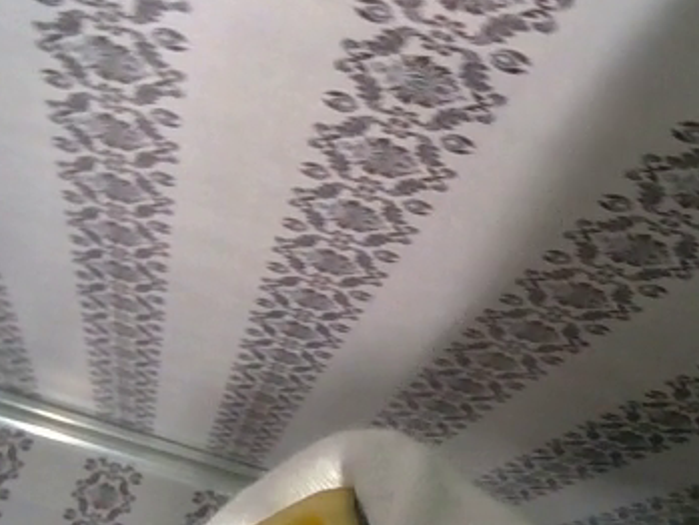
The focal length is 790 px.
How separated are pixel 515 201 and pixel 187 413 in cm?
57.0

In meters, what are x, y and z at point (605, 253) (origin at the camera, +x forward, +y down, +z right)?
(0.398, -0.005, 0.131)

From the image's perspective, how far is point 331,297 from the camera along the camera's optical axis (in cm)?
52.5

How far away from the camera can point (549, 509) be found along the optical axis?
840mm

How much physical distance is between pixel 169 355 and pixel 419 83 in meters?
0.457

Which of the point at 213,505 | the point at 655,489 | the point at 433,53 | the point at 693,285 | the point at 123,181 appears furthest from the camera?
the point at 213,505

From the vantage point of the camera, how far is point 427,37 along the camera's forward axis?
0.981 ft

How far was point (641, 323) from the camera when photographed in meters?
0.450

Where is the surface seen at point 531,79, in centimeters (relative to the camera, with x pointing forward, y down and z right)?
(30.4, -7.2, 7.1)

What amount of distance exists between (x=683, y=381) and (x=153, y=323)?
1.325 ft

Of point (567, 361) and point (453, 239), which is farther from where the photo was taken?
point (567, 361)

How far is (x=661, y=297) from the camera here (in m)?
0.421

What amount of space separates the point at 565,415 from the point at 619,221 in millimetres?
271

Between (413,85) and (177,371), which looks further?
(177,371)

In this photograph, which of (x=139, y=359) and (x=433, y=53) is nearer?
(x=433, y=53)

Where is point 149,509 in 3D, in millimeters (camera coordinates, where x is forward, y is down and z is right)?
(947, 293, -237)

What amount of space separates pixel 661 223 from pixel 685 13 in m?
0.129

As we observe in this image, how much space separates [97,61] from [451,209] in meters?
0.185

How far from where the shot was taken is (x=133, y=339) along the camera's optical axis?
0.694 metres

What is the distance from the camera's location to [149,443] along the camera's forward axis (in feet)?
3.142

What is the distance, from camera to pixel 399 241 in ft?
1.438

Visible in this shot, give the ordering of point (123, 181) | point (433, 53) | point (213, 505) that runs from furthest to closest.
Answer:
point (213, 505) → point (123, 181) → point (433, 53)

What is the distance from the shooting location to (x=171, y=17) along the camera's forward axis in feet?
1.069
